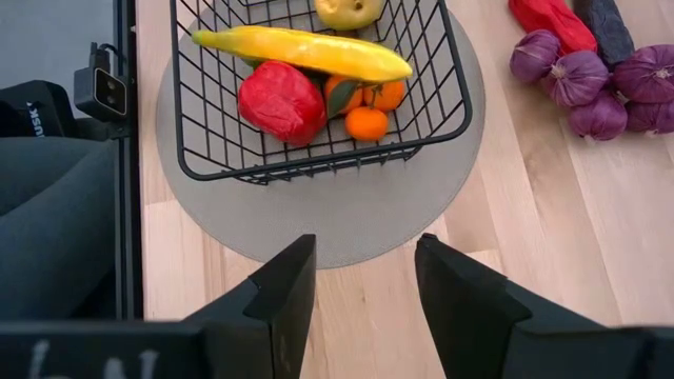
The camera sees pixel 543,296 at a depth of 33.1 cm.
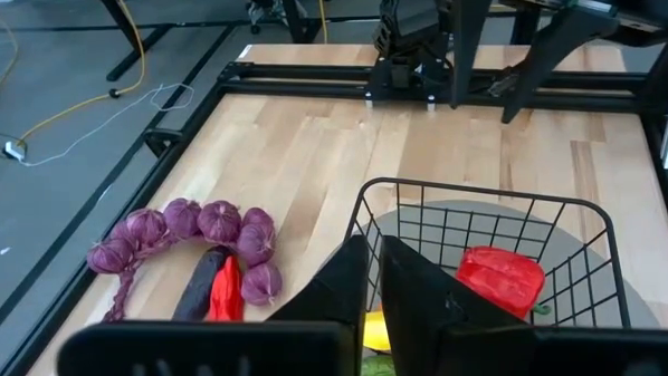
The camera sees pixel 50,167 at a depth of 222.2 cm.
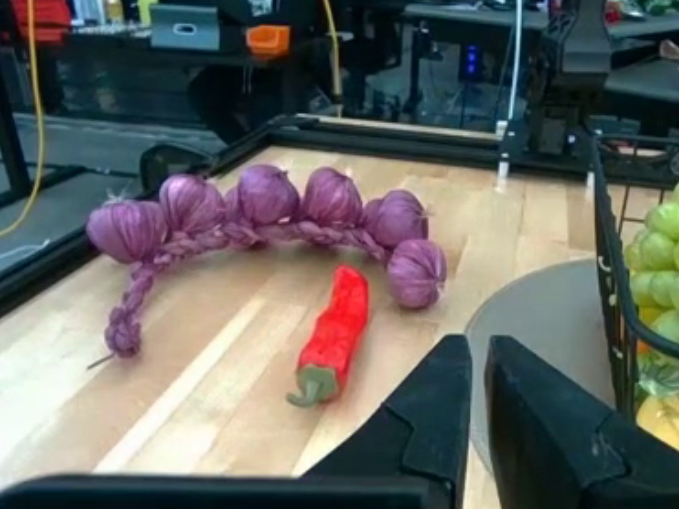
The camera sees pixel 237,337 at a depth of 44.5 cm.
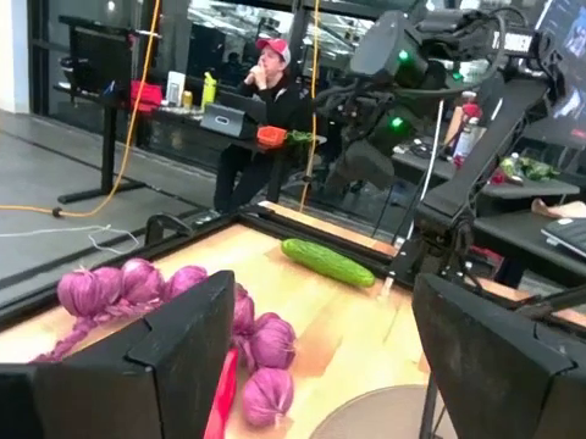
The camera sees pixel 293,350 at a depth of 40.5 cm.
